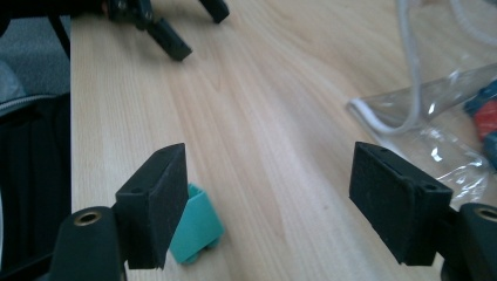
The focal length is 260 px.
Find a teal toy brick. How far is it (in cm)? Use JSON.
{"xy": [199, 232], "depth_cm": 14.5}
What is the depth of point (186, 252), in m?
0.14
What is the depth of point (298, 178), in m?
0.19
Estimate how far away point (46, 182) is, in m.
0.24
